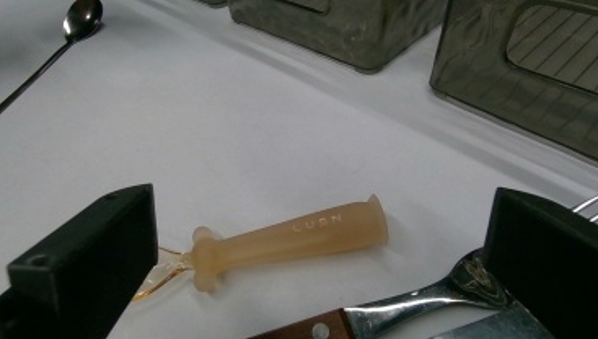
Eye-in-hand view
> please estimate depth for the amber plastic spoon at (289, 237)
Around 14.0 cm.
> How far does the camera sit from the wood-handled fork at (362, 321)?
12.3 cm from the camera.
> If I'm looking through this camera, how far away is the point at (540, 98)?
That's 16.6 cm.
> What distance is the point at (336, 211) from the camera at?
About 14.2 cm from the camera.
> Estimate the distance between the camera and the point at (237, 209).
It's 16.7 cm away.
